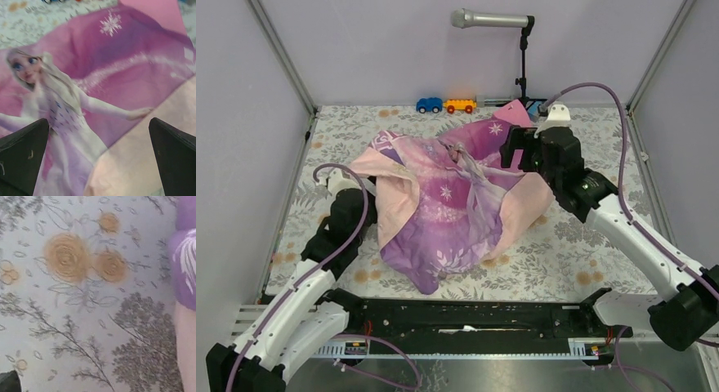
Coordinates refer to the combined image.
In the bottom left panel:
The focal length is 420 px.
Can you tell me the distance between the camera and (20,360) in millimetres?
305

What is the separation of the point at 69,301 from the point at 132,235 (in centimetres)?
9.2

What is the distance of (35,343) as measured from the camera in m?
0.315

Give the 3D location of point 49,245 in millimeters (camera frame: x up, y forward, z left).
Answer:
(37, 337, 36)

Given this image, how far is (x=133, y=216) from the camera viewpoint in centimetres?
38.8

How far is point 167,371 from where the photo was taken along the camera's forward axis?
37.3 centimetres

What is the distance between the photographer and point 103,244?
0.365 metres

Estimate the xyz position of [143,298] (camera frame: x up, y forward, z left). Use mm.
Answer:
(-4, 375, -42)

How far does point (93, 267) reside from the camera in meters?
0.354

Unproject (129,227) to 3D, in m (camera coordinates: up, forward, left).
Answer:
(0.059, 0.383, -0.030)

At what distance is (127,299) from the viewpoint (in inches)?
14.42

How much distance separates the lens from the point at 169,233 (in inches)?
16.04

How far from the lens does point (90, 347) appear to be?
0.337 metres
